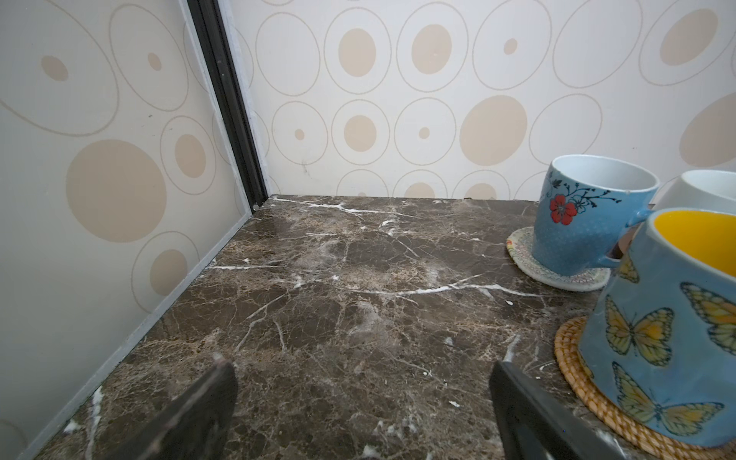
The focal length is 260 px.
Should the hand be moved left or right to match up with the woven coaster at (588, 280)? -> right
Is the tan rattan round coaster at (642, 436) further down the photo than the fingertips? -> yes
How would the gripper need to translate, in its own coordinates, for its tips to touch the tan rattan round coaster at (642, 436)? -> right: 18.4 centimetres, down: 10.2 centimetres, forward: 3.1 centimetres
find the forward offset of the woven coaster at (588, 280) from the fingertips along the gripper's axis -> 16.1 centimetres
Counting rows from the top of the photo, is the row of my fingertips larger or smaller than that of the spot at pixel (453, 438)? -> smaller
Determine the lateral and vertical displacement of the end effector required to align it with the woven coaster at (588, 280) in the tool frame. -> right: 24.4 centimetres, down: 8.1 centimetres
